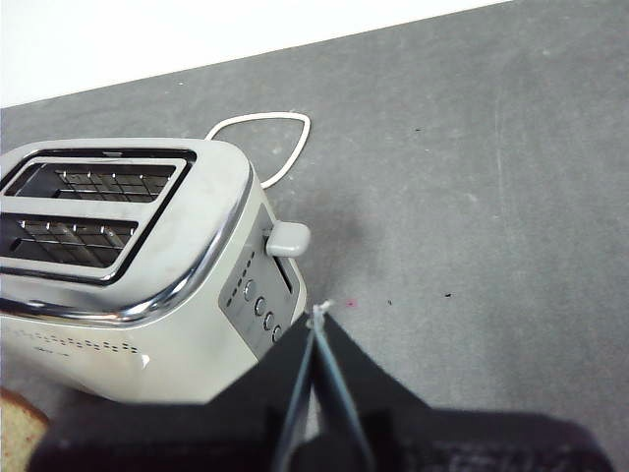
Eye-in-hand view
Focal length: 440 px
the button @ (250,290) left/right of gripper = Left.
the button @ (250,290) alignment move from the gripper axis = 2 inches to the left, 3 inches down.
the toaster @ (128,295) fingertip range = 6 inches.
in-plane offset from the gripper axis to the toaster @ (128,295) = 4 inches to the left, 2 inches down.
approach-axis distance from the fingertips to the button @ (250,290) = 6 inches.
